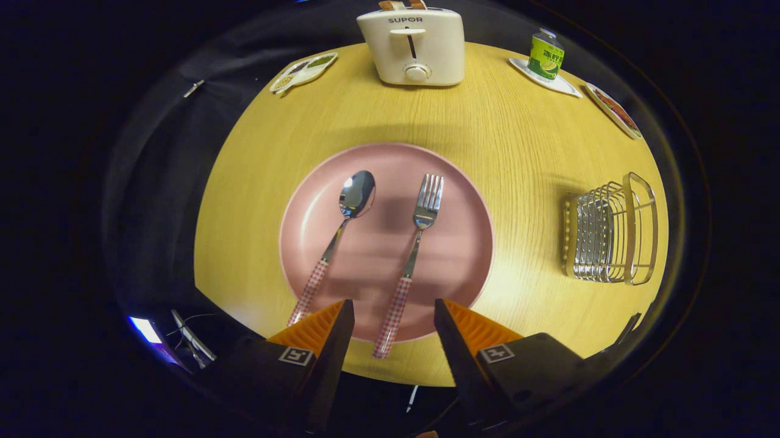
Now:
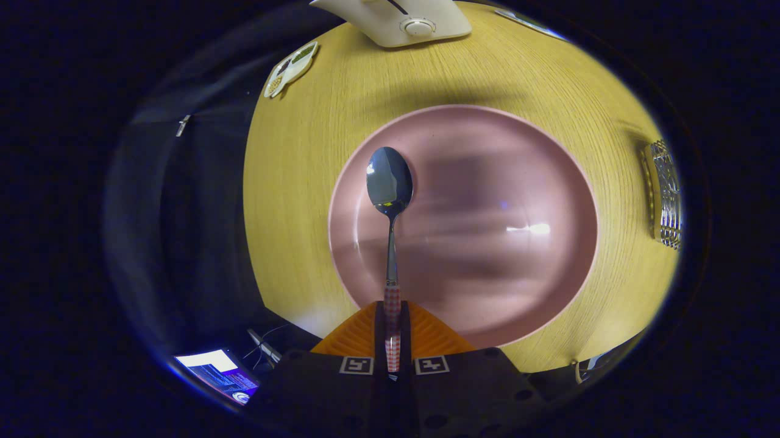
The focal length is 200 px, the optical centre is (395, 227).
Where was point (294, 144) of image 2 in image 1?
[275, 142]
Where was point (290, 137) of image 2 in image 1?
[275, 135]
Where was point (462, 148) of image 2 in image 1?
[404, 178]
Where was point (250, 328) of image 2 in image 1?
[174, 309]
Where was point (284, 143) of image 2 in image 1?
[267, 138]
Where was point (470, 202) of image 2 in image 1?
[396, 220]
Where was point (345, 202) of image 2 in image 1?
[300, 200]
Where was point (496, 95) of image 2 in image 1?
[444, 143]
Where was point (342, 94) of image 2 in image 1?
[332, 112]
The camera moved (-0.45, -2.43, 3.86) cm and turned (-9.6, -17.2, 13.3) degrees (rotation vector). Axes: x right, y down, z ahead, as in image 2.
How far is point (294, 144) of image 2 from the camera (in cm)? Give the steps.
In image 1: (275, 142)
Lens distortion: too large to triangulate
Depth by eye ≈ 24.1 cm
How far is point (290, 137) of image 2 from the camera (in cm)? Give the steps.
In image 1: (275, 135)
Lens distortion: too large to triangulate
Depth by eye ≈ 24.6 cm
